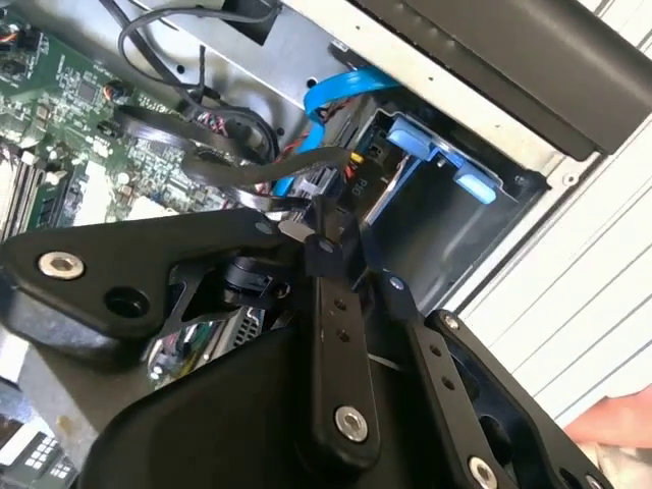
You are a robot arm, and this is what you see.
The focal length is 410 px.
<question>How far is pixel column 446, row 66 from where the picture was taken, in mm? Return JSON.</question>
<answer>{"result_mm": 129}</answer>
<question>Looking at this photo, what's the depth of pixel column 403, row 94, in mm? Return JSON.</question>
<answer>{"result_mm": 151}</answer>
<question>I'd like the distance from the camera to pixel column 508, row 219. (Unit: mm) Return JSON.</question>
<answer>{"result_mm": 161}</answer>
